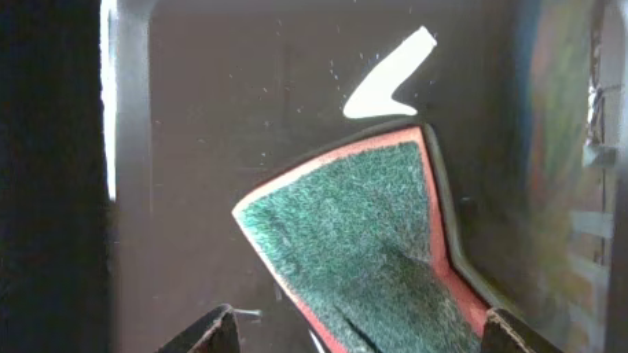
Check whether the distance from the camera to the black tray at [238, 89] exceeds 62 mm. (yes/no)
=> yes
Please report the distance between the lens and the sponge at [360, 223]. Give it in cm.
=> 12 cm
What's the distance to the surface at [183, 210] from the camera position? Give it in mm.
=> 147 mm
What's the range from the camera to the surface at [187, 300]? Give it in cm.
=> 15 cm
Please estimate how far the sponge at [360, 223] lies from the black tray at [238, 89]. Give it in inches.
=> 2 in
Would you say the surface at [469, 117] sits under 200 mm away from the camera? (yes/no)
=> yes
